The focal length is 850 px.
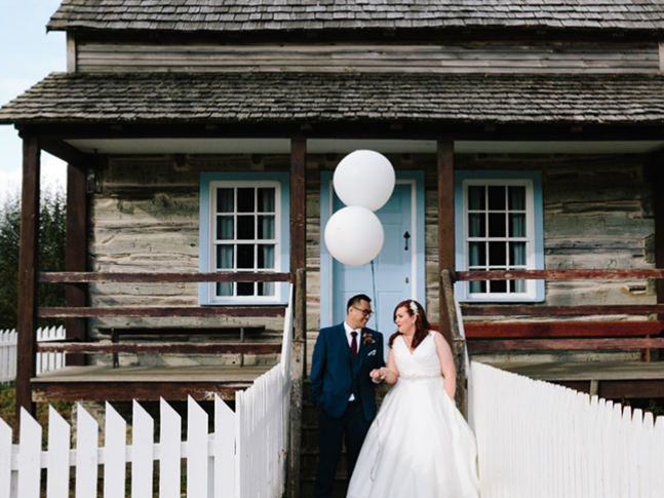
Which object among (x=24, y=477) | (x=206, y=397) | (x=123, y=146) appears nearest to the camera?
(x=24, y=477)

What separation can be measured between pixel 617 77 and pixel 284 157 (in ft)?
15.6

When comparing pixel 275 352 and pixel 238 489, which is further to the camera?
pixel 275 352

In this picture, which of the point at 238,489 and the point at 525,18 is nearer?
the point at 238,489

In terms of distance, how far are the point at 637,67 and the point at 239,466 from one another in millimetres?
9147

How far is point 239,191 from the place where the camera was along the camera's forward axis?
12219 millimetres

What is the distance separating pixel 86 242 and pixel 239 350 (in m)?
3.29

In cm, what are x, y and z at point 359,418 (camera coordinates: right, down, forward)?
(25, 153, 767)

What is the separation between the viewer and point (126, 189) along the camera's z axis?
12143mm

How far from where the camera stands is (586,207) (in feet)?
38.7

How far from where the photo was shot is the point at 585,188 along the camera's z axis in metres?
11.8

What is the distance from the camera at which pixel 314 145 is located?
1143 cm

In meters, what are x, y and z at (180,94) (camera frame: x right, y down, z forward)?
(-1.88, -1.92, 10.79)

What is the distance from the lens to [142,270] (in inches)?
477

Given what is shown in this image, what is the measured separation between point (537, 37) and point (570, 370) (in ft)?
15.6

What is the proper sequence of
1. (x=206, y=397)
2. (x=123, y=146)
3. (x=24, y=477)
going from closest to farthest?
(x=24, y=477) < (x=206, y=397) < (x=123, y=146)

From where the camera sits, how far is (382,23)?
38.7 ft

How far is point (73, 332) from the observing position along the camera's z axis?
11910 mm

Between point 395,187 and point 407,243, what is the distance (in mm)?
842

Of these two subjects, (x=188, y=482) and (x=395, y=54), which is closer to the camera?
(x=188, y=482)

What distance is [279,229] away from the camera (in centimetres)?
1199

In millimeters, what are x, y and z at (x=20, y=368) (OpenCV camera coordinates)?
(-3462, 1328, 9812)

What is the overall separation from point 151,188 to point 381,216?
3239 millimetres
